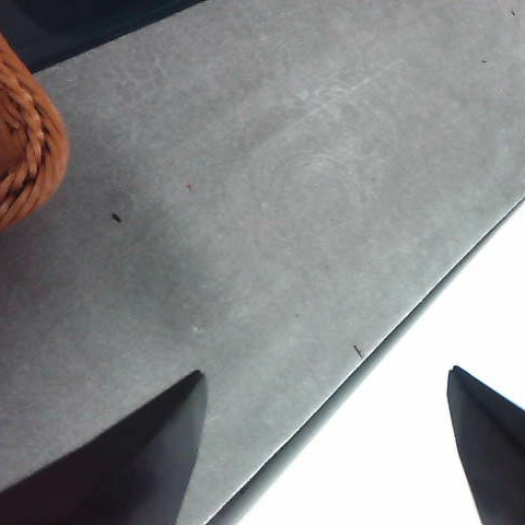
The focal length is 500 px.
### fingers -> the wicker basket at (9, 138): lateral, vertical, depth? No need to be exact. Say it as you would aloud.
thirteen centimetres left, five centimetres up and ten centimetres forward

